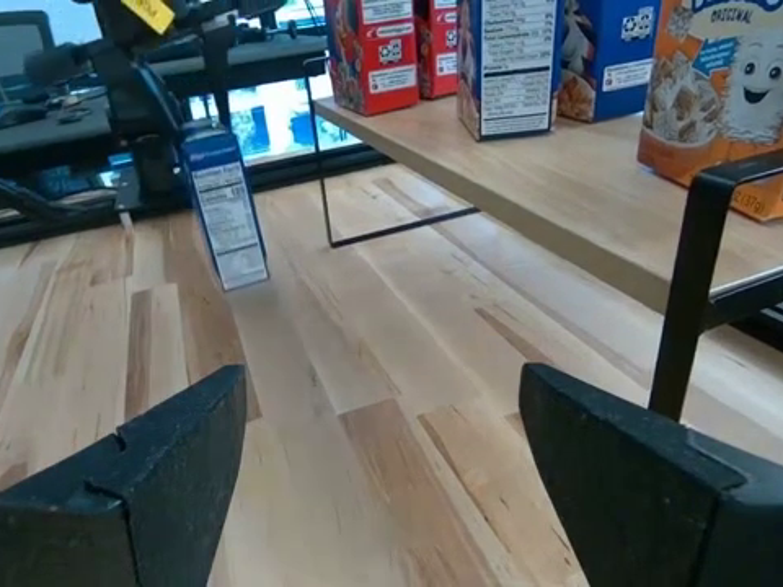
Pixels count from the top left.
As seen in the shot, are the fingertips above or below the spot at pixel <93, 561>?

The fingertips appear above the spot at pixel <93, 561> in the shot.

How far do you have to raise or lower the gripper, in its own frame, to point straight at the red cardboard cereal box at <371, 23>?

Move the gripper 4 inches up.

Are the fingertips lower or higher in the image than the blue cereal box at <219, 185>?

In the image, the fingertips appear lower than the blue cereal box at <219, 185>.

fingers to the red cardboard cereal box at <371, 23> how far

13 inches from the fingertips.

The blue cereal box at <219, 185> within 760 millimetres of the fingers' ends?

yes

